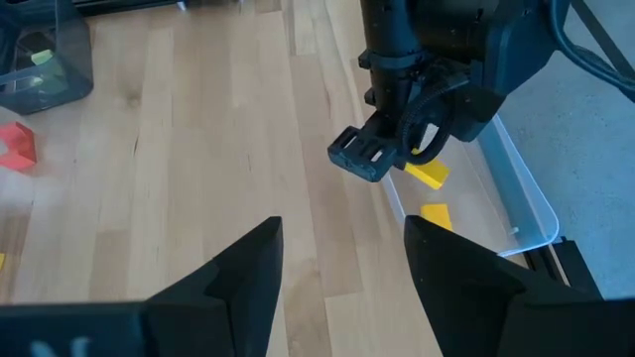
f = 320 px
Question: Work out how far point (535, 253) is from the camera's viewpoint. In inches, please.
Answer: roughly 14.6 in

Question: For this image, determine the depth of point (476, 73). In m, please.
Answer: roughly 0.193 m

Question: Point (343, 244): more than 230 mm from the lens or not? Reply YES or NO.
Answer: YES

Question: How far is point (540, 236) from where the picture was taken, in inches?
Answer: roughly 14.4 in

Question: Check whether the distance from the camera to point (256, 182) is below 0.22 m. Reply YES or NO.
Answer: NO

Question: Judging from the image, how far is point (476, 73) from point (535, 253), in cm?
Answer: roughly 28.2 cm

